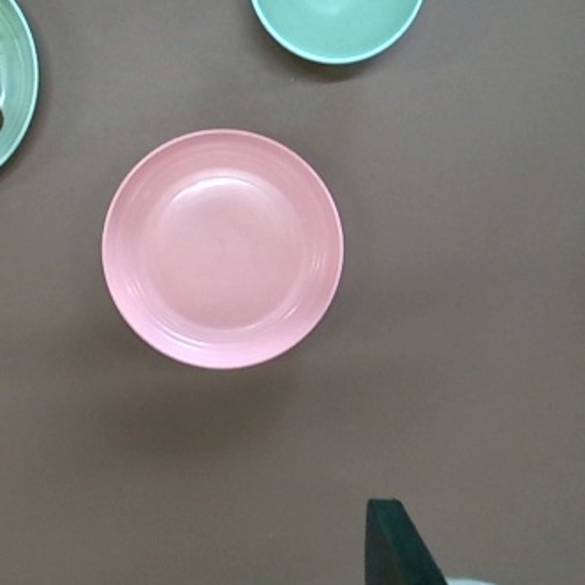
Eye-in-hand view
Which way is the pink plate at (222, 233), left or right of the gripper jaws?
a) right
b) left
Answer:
a
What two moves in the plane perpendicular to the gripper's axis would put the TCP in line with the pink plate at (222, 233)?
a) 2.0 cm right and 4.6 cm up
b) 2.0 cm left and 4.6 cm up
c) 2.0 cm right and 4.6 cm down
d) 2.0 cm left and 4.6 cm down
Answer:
a
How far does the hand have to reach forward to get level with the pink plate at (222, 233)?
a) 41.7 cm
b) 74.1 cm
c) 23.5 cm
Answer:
a
